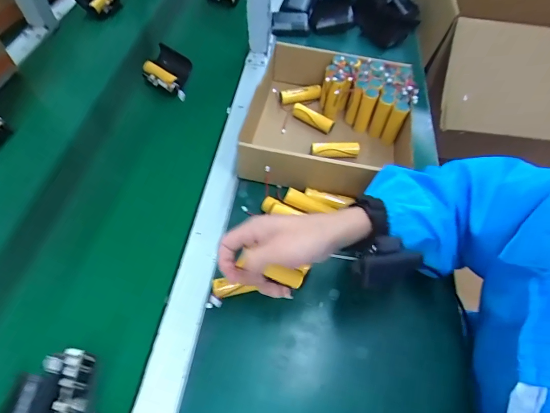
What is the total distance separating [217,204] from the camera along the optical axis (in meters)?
0.472

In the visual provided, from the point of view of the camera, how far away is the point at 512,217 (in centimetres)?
31.5

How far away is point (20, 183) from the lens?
75.7 centimetres

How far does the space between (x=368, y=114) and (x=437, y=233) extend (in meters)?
0.250

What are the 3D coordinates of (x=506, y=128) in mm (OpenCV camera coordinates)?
(395, -133, 581)

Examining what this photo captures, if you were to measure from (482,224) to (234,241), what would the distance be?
24.8 cm

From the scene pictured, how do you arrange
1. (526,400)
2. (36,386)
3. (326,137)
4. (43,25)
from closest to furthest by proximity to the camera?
(526,400), (36,386), (326,137), (43,25)

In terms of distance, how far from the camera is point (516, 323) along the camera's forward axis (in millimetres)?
295

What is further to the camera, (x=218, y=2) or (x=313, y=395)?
(x=218, y=2)

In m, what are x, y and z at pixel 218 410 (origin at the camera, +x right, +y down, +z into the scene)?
(-0.057, 0.204, 0.342)

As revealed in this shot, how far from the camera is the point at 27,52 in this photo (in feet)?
2.194

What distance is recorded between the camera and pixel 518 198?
1.042 ft

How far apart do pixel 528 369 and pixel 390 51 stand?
0.645m

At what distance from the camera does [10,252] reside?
0.775m

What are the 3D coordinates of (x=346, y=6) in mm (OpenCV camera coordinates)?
(148, -415, 709)

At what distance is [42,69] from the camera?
0.700 metres

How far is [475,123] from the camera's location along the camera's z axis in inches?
23.01

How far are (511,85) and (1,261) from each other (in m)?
1.065

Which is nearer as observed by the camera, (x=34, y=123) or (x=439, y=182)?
(x=439, y=182)

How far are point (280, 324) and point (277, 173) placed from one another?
0.194 metres

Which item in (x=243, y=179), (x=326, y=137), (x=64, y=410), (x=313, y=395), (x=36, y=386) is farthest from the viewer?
(x=326, y=137)

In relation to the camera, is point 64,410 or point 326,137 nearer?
point 64,410

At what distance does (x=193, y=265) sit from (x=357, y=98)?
1.097 feet
